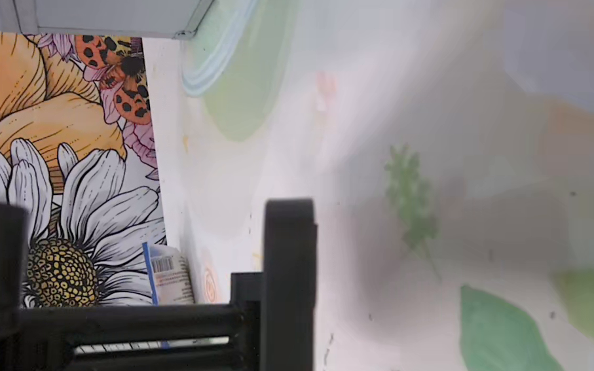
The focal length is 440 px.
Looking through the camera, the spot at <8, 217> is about seven centimetres away.
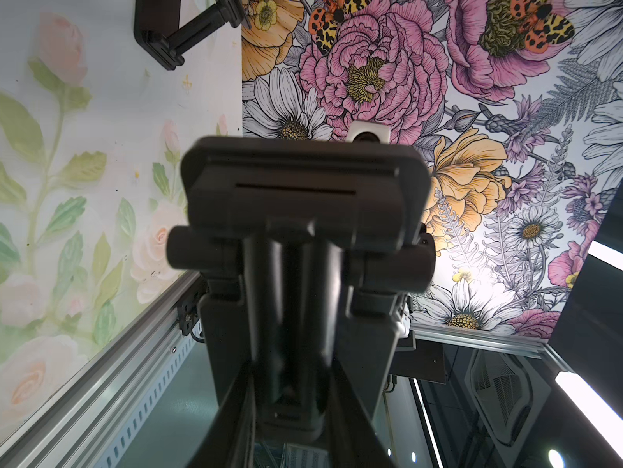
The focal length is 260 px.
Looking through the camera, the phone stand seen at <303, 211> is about six centimetres away.
